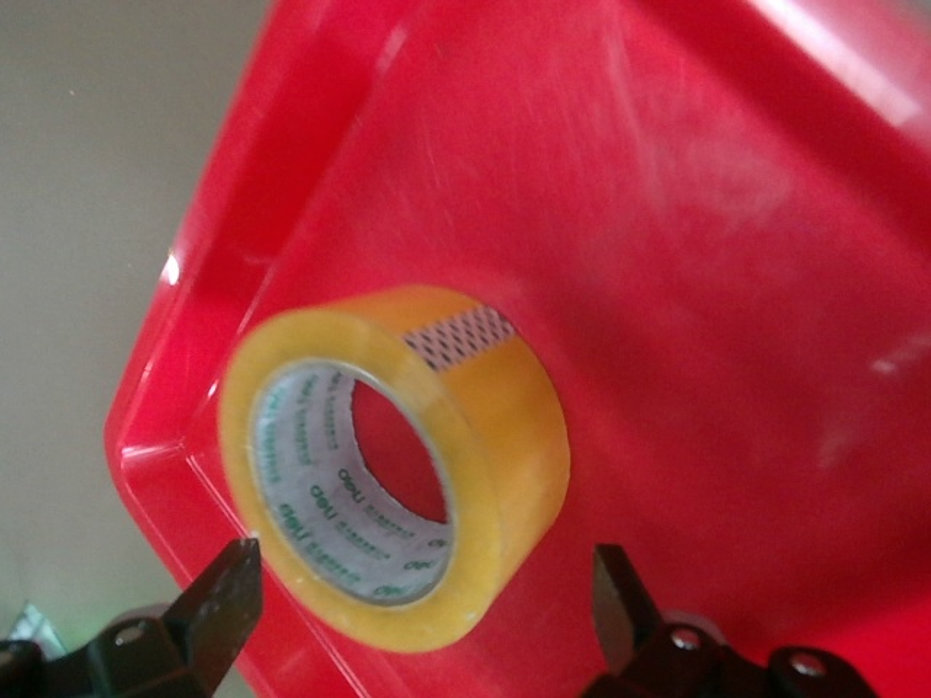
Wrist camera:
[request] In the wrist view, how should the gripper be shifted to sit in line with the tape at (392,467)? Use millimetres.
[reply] 19 millimeters to the left, then 7 millimeters up
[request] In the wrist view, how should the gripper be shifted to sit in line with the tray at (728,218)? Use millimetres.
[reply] 76 millimeters to the right, then 95 millimeters up
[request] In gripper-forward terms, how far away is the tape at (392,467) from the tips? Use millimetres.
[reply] 61 millimeters
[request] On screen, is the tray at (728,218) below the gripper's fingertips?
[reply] no
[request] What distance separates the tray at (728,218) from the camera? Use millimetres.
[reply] 142 millimeters
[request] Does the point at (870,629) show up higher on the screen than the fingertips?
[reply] no
